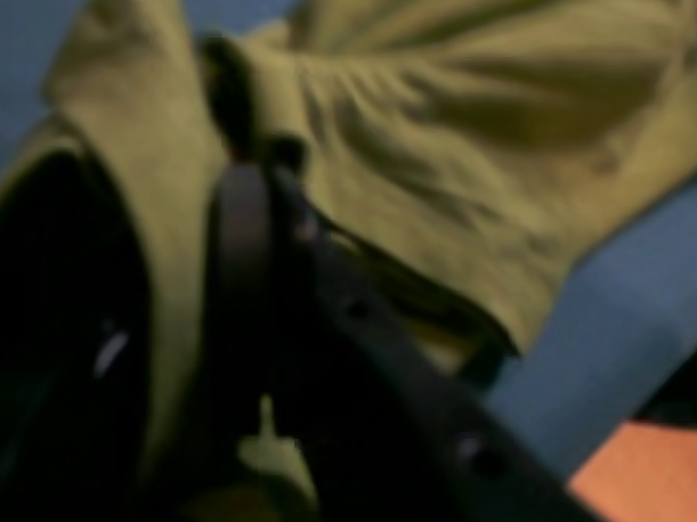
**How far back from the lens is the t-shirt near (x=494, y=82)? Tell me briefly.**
In camera coordinates, the t-shirt near (x=494, y=82) has a depth of 8.1 inches.

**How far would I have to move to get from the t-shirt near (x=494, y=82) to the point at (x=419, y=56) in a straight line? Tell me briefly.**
The point at (x=419, y=56) lies at a distance from the t-shirt near (x=494, y=82) of about 1.1 inches.

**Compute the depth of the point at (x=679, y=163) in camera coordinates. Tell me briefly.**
The point at (x=679, y=163) lies at roughly 11.2 inches from the camera.

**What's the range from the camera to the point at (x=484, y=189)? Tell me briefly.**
In camera coordinates, the point at (x=484, y=189) has a depth of 8.1 inches.

